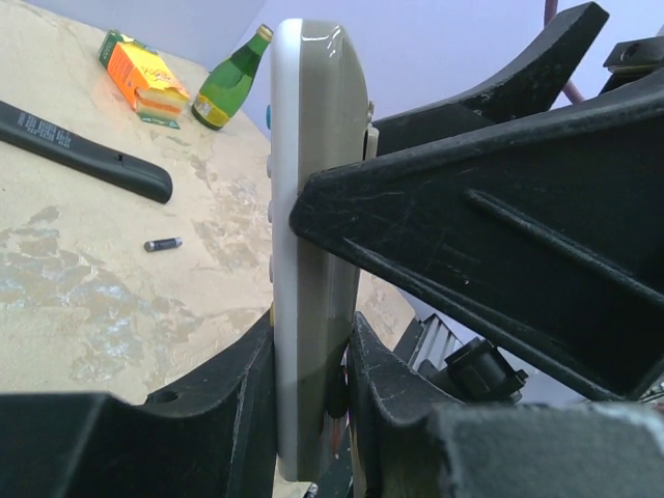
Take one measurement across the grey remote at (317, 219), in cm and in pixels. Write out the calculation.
True size ~ 11.7 cm
Endpoints: (313, 478), (321, 21)
Size in pixels = sqrt((321 - 313)**2 + (478 - 21)**2) = 457 px
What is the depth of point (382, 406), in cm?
6.5
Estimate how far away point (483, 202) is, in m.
0.082
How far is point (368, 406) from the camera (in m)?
0.072
